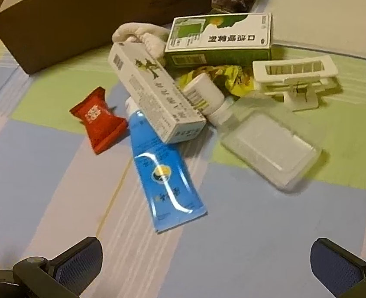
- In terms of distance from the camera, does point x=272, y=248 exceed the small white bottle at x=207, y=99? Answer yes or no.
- No
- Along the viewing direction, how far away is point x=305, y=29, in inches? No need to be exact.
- About 15 inches
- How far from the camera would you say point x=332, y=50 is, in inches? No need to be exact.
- About 14 inches
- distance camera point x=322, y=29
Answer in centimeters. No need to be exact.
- About 37 centimeters
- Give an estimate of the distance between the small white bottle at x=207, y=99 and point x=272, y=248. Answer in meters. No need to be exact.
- About 0.14 meters
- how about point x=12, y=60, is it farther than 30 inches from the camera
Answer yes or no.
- No
